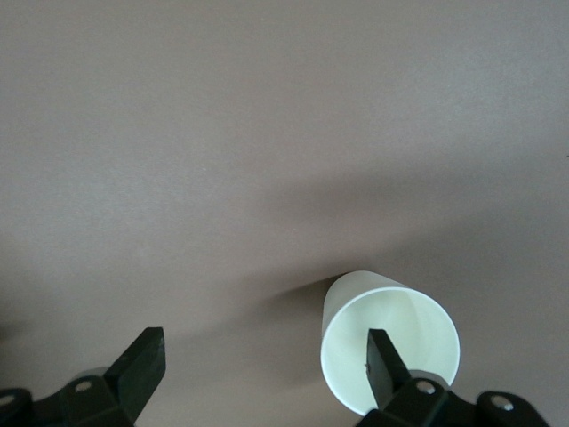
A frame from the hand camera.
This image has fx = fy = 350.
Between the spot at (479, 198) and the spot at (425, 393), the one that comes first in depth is the spot at (425, 393).
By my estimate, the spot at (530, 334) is 0.28 m from the camera.
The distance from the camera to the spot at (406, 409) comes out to 0.10 m.
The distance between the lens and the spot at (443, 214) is 0.27 m.
